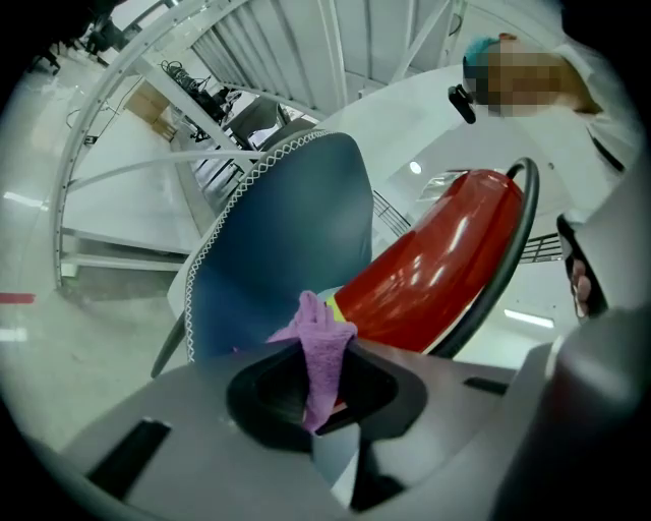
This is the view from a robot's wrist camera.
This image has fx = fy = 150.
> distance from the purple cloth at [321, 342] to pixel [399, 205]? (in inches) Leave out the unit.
263.1
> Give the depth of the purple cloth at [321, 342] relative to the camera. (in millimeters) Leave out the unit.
85
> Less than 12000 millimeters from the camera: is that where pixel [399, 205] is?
Yep.
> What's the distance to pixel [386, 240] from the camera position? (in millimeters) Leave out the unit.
5704
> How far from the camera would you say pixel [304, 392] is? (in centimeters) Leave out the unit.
8.7
